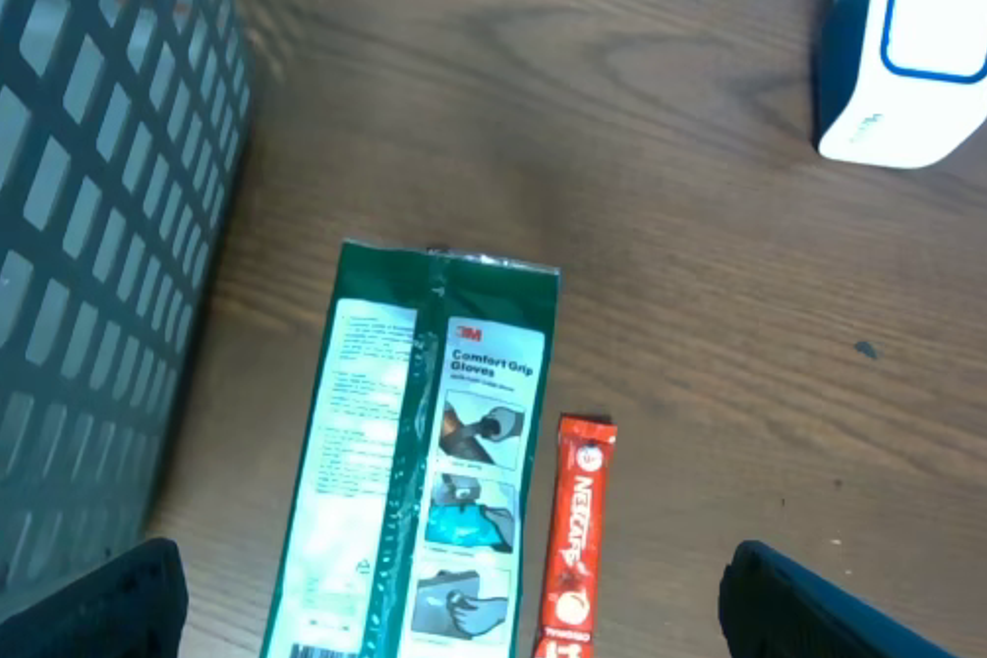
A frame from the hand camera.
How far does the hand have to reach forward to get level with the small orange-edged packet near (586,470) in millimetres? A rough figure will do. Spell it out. two hundred thirty-two millimetres
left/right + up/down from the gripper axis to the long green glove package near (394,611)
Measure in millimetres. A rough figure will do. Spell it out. left by twenty-nine millimetres, down by two hundred four millimetres
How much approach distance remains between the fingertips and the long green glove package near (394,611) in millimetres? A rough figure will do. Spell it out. one hundred seventy-four millimetres
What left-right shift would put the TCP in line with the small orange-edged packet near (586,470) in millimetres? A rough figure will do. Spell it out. right by eighty-one millimetres
